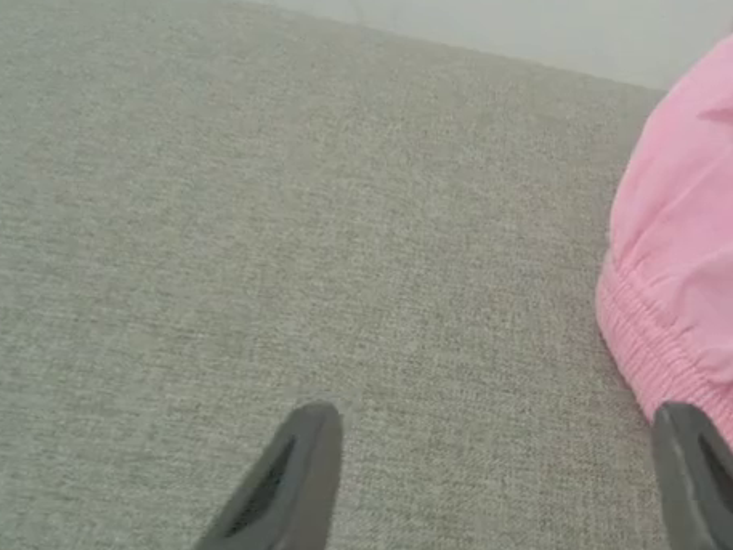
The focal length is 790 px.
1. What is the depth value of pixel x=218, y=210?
10.2 inches
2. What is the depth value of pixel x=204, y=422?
7.6 inches
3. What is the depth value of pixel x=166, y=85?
12.9 inches
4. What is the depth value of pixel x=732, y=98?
8.0 inches
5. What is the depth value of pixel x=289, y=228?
10.0 inches
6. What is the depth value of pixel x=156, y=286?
9.0 inches
